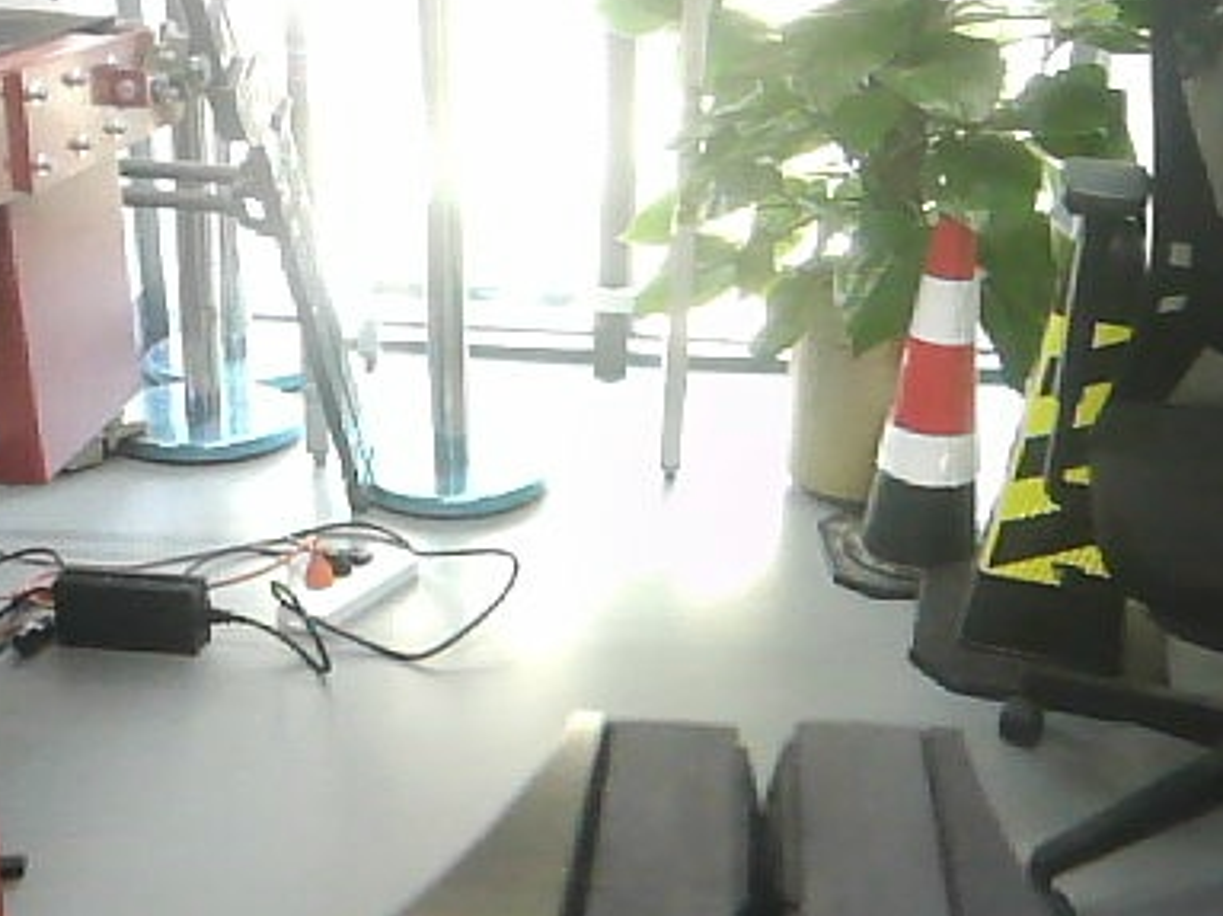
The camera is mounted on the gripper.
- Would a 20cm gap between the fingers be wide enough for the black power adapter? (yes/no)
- yes
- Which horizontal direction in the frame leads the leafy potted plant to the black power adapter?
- left
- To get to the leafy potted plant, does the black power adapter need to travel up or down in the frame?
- up
